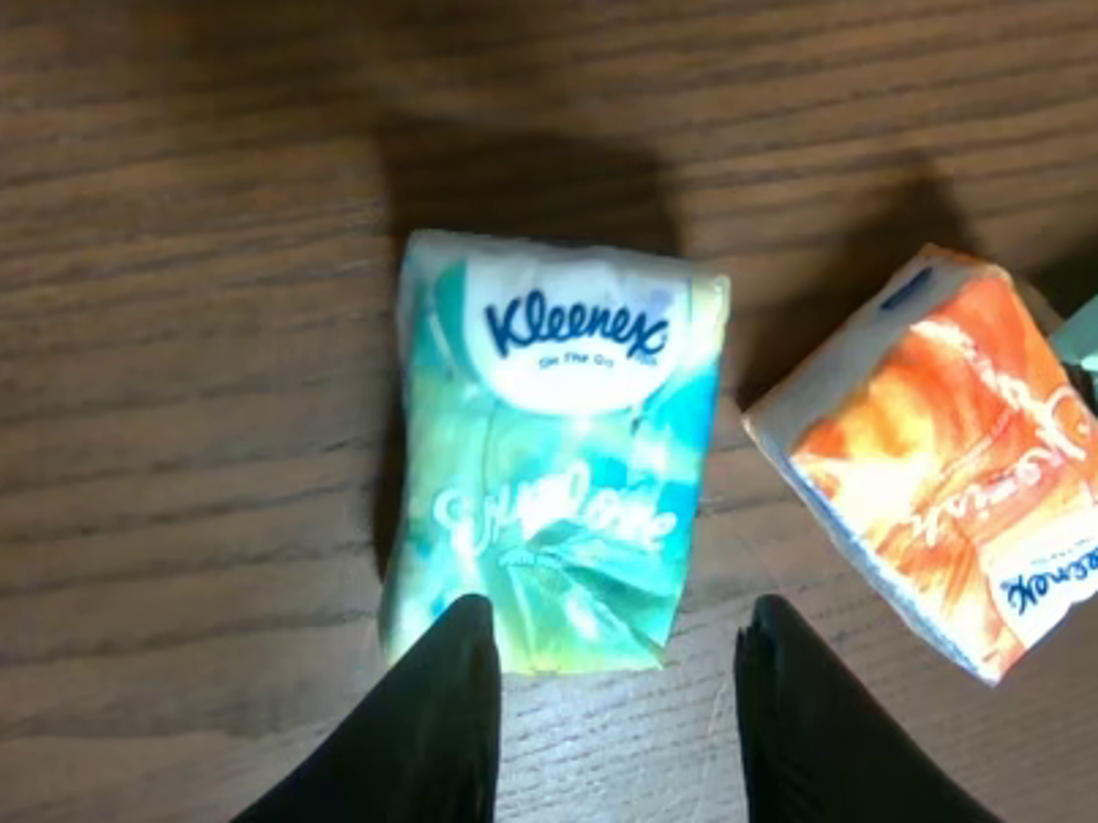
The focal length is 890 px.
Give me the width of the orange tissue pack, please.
Best guess: 5.2 centimeters.
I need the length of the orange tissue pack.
It's about 7.5 centimeters long.
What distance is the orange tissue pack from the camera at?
16.2 centimeters from the camera.
